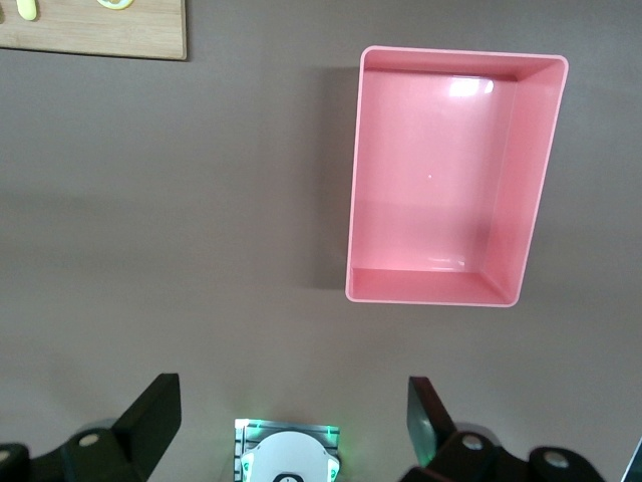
The point at <277, 328> has a depth from the camera of 66 cm.
The point at <602, 413> has a depth from the camera of 71 cm.
The point at <269, 150> has a depth from the camera of 57 cm.
The point at <255, 447> has a depth from the camera of 74 cm.
